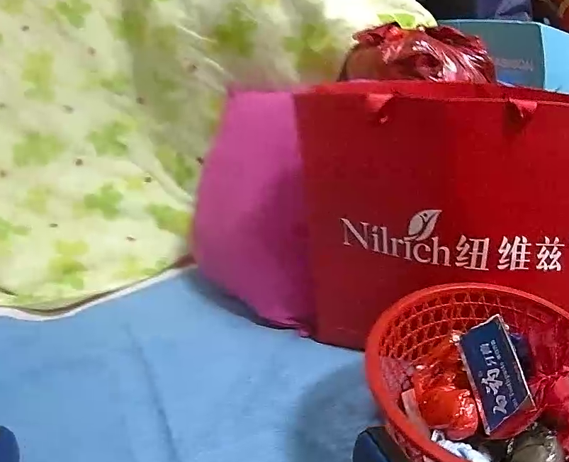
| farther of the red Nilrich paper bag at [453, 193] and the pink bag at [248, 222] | pink bag |
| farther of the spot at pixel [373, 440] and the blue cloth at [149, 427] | blue cloth at [149, 427] |
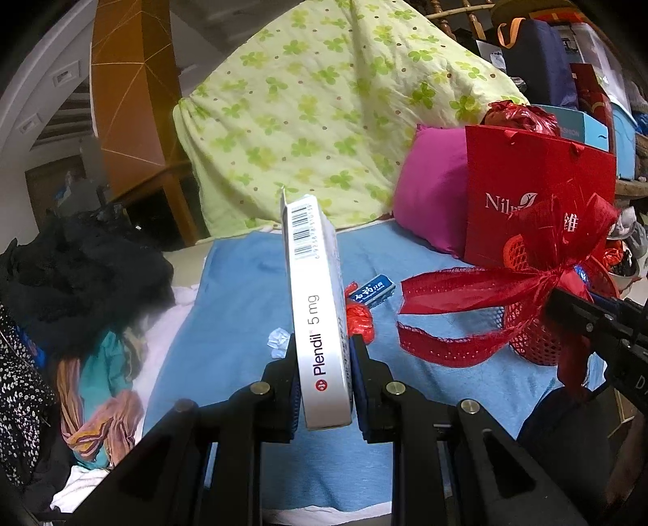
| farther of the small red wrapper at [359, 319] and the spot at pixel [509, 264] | small red wrapper at [359, 319] |
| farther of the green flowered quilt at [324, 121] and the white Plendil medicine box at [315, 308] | green flowered quilt |
